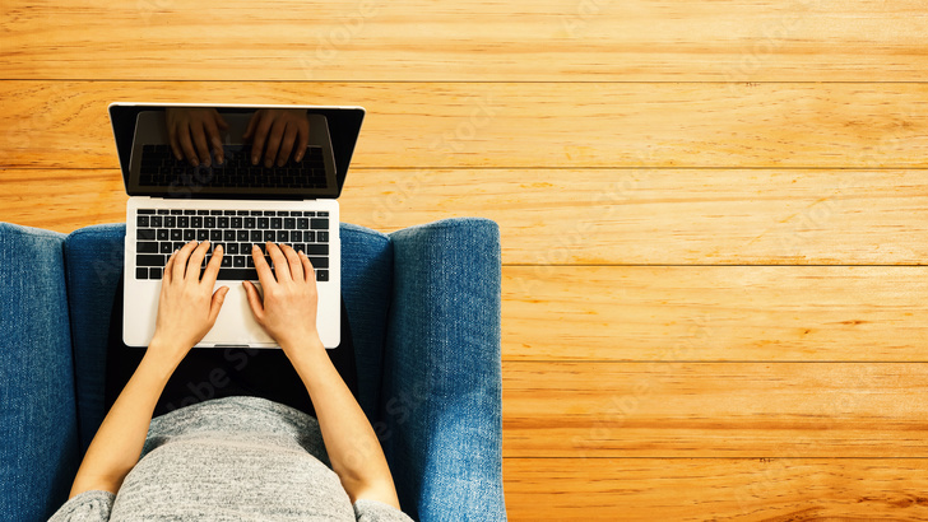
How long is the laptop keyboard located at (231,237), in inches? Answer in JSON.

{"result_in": 10.3}

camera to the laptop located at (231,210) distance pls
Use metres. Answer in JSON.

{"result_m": 1.085}

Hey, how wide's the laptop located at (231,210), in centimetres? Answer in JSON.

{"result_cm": 29.6}

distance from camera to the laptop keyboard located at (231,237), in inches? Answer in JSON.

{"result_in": 42.7}

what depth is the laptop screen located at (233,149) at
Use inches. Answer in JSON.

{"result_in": 42.3}

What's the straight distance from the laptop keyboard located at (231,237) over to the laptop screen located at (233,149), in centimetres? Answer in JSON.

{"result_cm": 11.9}

